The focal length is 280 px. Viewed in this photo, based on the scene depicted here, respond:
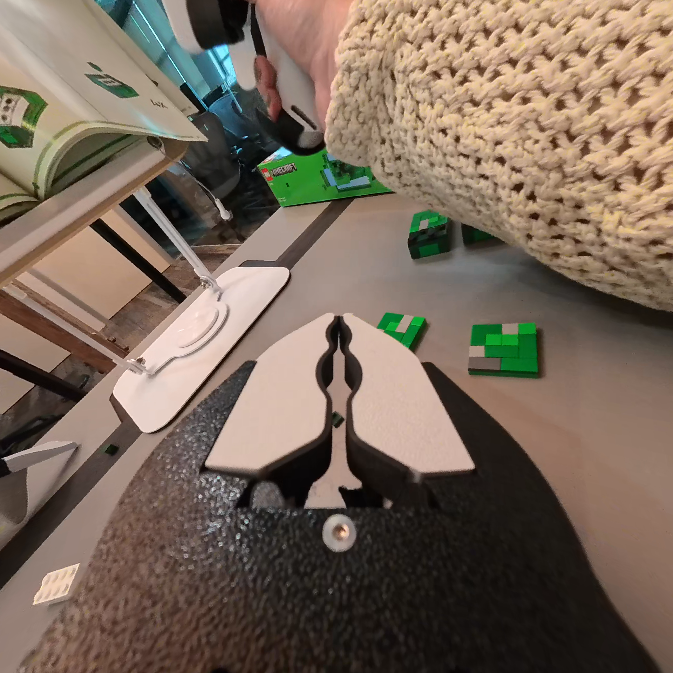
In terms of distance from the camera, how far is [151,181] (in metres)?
3.186

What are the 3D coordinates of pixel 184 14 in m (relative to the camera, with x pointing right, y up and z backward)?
(-0.091, 0.193, -0.169)

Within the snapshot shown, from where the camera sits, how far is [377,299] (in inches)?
9.45

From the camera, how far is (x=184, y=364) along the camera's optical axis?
1.007 feet

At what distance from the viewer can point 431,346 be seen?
7.29 inches

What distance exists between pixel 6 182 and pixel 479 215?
31.3 centimetres

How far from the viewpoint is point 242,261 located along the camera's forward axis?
44.3 cm

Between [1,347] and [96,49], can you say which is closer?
[96,49]

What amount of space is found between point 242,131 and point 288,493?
3.960 m

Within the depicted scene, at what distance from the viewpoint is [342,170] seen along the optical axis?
14.65 inches

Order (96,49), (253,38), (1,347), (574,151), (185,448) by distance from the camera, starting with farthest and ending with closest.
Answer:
(1,347), (96,49), (253,38), (574,151), (185,448)

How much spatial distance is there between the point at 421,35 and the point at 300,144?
141mm

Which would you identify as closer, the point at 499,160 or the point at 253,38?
the point at 499,160

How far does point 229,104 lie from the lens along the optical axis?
309.0 centimetres

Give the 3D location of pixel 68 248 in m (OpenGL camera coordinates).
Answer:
(-2.590, 0.852, -2.729)

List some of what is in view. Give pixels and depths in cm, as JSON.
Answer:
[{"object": "green set box", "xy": [309, 182], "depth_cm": 42.9}, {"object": "flat green-and-grey tiled panel", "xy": [504, 349], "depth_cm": 15.5}, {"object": "grey table", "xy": [364, 255], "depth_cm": 29.4}, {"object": "white stand", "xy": [203, 339], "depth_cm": 31.4}, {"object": "smaller tiled panel", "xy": [402, 330], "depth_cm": 19.7}, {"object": "small white studded plate", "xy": [56, 584], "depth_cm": 18.4}]

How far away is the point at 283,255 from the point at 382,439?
356 mm

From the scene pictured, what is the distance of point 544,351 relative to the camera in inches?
5.94
